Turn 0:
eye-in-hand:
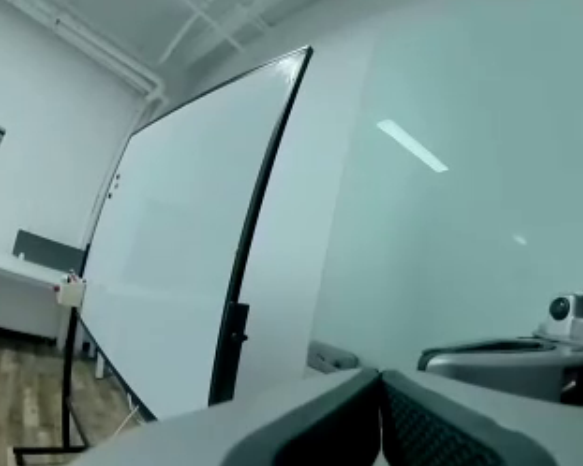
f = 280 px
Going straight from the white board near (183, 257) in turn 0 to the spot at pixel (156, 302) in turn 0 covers 14.2 cm.
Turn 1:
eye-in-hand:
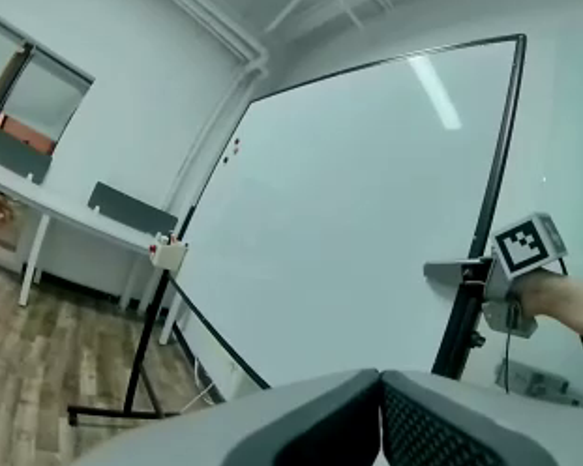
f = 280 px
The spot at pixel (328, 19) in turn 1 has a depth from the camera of 232.3 cm.
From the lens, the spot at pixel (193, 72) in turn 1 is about 257.5 cm away.
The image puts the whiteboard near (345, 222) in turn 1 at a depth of 57.2 cm.
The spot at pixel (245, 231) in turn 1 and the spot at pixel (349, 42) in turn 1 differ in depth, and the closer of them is the spot at pixel (245, 231) in turn 1.
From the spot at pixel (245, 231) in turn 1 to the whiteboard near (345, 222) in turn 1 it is 37.8 cm.
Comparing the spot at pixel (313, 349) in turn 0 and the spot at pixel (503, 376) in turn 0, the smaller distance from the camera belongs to the spot at pixel (503, 376) in turn 0.
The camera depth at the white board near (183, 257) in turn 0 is 64.3 cm.
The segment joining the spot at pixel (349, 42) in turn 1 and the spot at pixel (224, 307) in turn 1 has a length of 244.3 cm.
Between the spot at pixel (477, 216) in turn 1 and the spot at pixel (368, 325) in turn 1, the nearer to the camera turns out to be the spot at pixel (477, 216) in turn 1.
